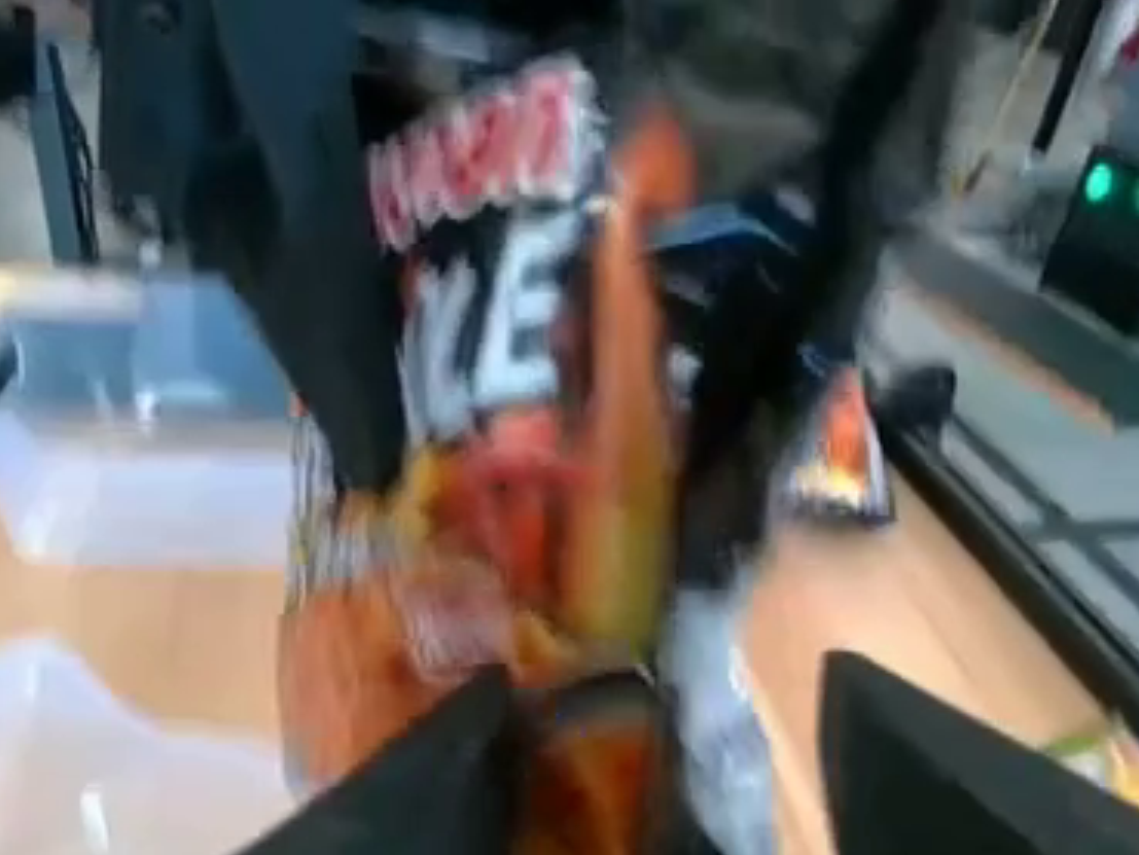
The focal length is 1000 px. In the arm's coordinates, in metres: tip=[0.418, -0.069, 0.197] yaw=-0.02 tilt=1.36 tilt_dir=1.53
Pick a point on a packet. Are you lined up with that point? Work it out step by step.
Packet: at (529, 554)
Going straight down, the gripper lands at: (658, 722)
Offset right in the picture ≈ -0.016 m
Offset up in the picture ≈ 0.009 m
Picture right, in the arm's axes = (cos(yaw), sin(yaw)) = (cos(-0.02), sin(-0.02)) = (1.000, -0.020)
Picture up, in the arm's axes = (-sin(yaw), cos(yaw)) = (0.020, 1.000)
Move = offset right · picture right + offset up · picture up = -0.016 · (1.000, -0.020) + 0.009 · (0.020, 1.000) = (-0.016, 0.009) m
Target = tip + move = (0.418, -0.069) + (-0.016, 0.009) = (0.402, -0.060) m
Length of the move = √((-0.016)² + 0.009²) = 0.018 m
Lined up (within 0.02 m)? 0.018 < 0.02, so yes
